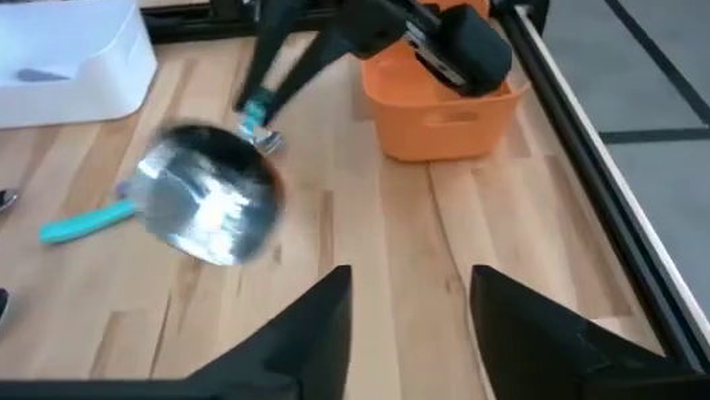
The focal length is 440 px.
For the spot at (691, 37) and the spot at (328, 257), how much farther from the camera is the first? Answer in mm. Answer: 1654 mm
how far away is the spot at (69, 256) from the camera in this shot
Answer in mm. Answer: 388 mm
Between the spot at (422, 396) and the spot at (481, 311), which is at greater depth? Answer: The spot at (422, 396)
